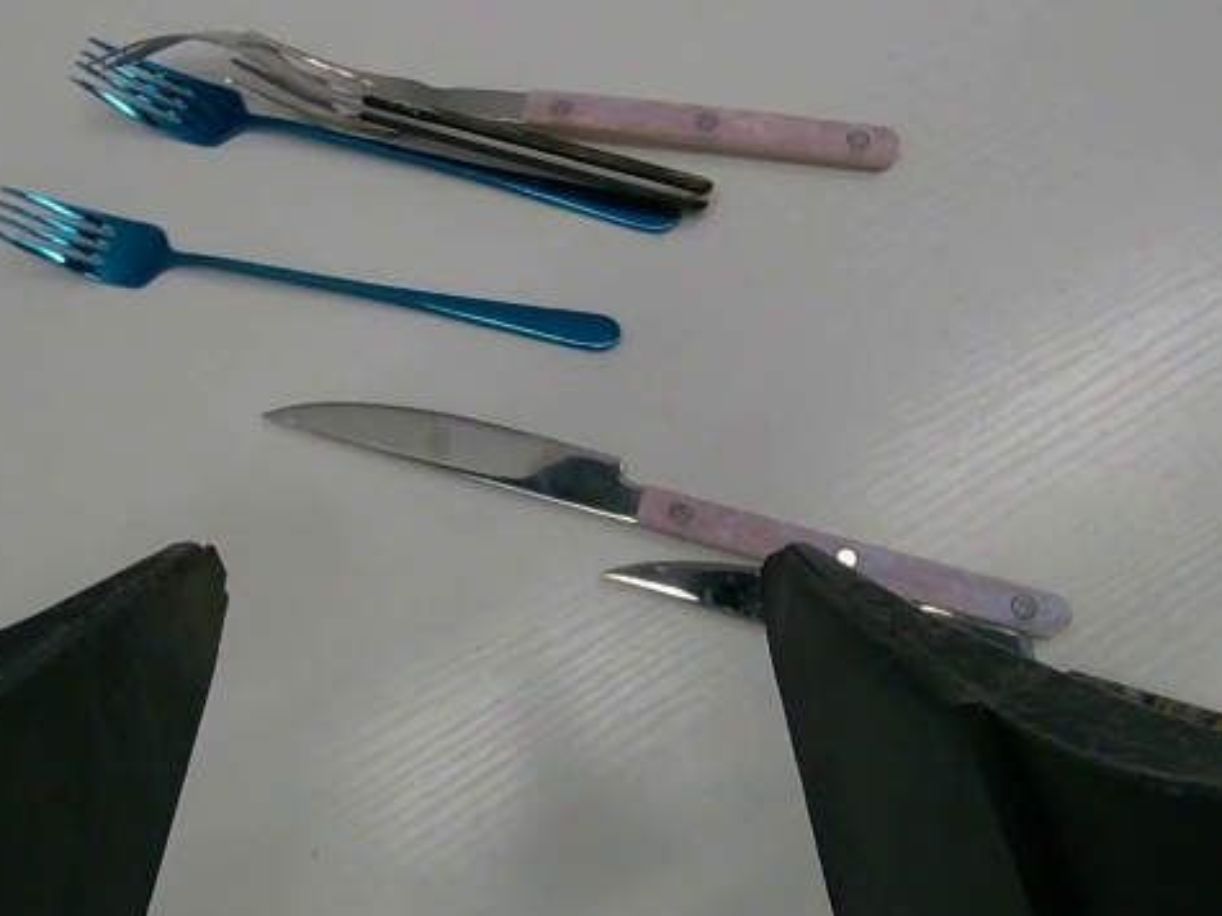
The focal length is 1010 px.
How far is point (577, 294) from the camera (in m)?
0.312
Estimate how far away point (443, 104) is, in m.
0.336
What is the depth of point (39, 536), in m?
0.320
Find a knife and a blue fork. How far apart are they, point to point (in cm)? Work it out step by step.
Knife: pixel (513, 459), depth: about 29.9 cm
Blue fork: pixel (199, 111), depth: about 34.9 cm
Difference in the image plane: about 16.3 cm
Depth difference = 34.9 - 29.9 = 5.0 cm
Total distance = sqrt(difference in the image plane^2 + depth difference^2) = sqrt(16.3^2 + 5.0^2) = 17.0 cm
